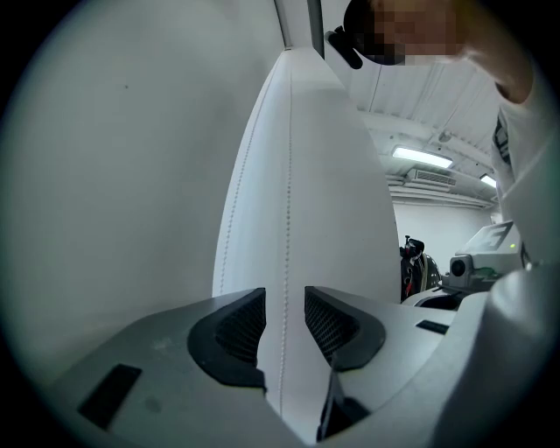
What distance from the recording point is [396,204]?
219.5 cm

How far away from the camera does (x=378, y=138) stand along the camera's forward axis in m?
1.389

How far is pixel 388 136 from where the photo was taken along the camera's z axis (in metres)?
1.302

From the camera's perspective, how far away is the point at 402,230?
2.057m
